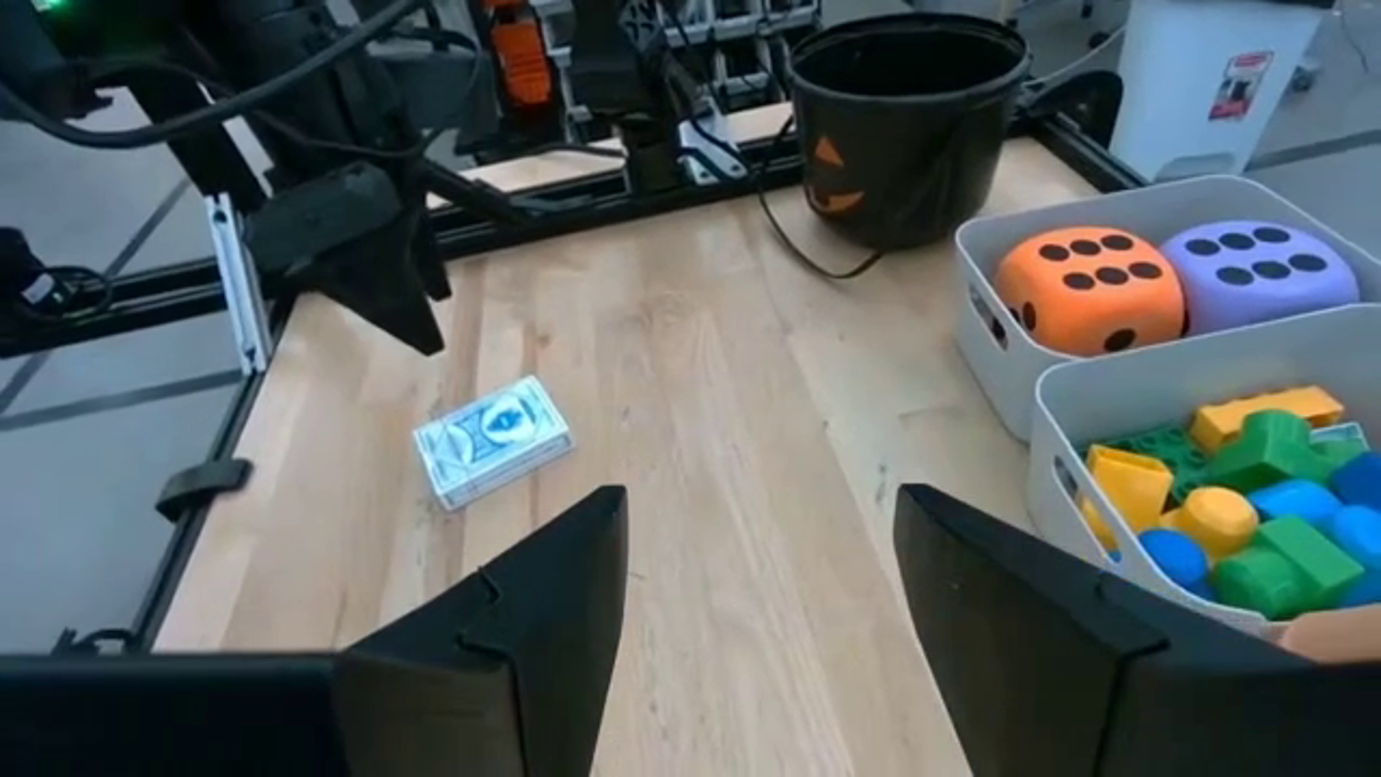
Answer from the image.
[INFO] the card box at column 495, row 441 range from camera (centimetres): 45.5
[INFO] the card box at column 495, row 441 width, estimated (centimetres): 9.3
